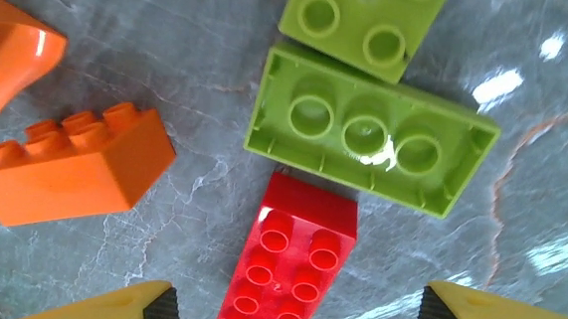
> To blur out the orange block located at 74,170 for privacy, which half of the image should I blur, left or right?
Left.
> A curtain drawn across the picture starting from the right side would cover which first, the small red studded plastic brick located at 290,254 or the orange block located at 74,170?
The small red studded plastic brick.
